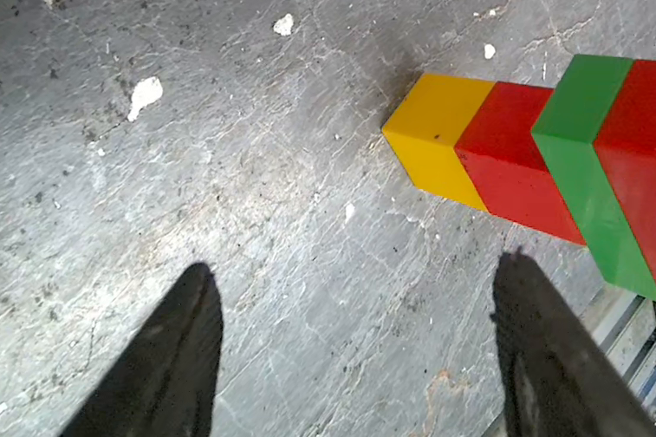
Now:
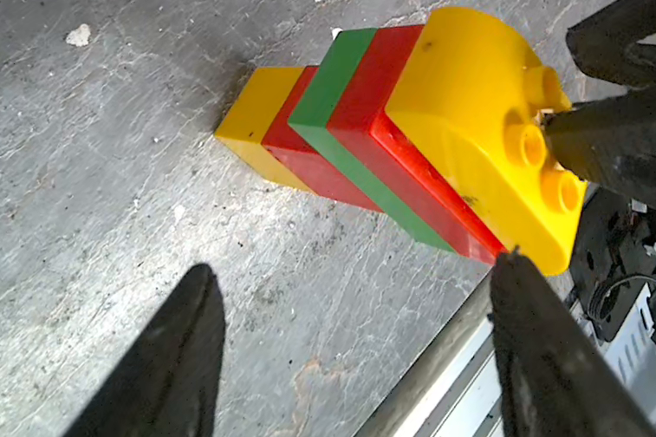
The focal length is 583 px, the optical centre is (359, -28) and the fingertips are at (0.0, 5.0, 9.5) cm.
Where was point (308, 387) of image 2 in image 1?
[437, 397]
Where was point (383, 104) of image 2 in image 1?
out of view
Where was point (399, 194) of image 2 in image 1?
[635, 228]
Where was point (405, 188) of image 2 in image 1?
out of view
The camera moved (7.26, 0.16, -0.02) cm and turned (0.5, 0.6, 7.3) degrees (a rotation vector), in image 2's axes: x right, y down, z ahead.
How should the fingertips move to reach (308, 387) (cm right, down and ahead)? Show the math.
In image 1: (437, 397)
Lens distortion: small
With the camera's turn undone = (437, 397) rotated by (-0.5, -0.6, -7.3) degrees = (485, 391)
Parallax in x = 485 - 308 = 177 px
Pixels from centre = 485 - 359 = 126 px
Depth = (focal length · move right - pixels from centre · move ahead) / parallax = (583 · 7.26 - 126 · (-0.02)) / 177 = (4232.58 - (-2.52)) / 177 = 4235.1 / 177 = 23.9 cm
Right of the camera ≈ -2.1 cm
Down from the camera ≈ 16.0 cm
Offset = (right, down, depth) - fingertips = (-2.1, 16.0, 23.9) - (0.0, 5.0, 9.5) = (-2.1, 11.0, 14.4) cm
If I closed now, would that point be between the fingertips? no
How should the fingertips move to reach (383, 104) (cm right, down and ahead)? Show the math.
In image 1: out of view, so can't triangulate
Depth ≈ 14.3 cm
Right of the camera ≈ 0.6 cm
Down from the camera ≈ 3.0 cm
Offset = (right, down, depth) - fingertips = (0.6, 3.0, 14.3) - (0.0, 5.0, 9.5) = (0.6, -2.0, 4.8) cm
If I closed now, would that point be between the fingertips? no
